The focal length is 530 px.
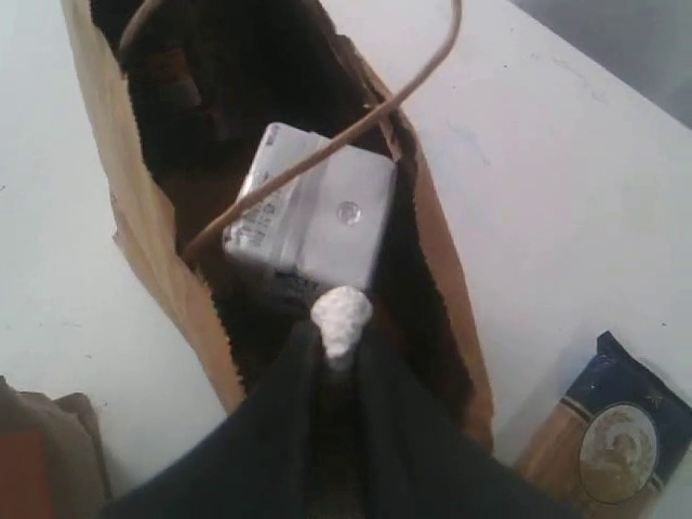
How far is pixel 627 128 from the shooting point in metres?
0.500

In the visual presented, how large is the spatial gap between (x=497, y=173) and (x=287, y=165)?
1.180 feet

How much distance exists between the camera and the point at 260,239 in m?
0.139

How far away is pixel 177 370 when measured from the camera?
383mm

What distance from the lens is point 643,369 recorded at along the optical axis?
15.49 inches

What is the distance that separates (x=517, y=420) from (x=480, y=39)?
36.2 centimetres

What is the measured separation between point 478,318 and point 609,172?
189mm

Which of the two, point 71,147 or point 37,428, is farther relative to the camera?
point 71,147

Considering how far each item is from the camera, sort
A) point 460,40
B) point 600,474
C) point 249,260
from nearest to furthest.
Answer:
point 249,260 < point 600,474 < point 460,40

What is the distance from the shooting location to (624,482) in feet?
1.154

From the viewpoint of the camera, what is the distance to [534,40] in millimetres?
539

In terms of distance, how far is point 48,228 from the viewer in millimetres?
418

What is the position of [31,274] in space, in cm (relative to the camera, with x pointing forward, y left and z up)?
(40.3, 23.5, -2.9)

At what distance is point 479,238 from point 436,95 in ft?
0.491

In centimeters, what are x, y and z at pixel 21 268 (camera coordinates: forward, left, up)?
(40.4, 24.3, -2.5)

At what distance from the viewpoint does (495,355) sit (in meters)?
0.406

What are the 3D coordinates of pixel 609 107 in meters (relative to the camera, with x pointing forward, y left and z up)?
(0.508, -0.250, 0.121)

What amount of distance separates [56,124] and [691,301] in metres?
0.543

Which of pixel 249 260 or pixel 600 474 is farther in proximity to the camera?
pixel 600 474

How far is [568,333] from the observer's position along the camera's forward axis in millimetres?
416

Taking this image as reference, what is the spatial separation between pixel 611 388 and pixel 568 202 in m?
0.158

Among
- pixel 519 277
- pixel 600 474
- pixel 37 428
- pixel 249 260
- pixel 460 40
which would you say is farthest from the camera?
pixel 460 40

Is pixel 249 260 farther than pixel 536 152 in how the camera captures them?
No
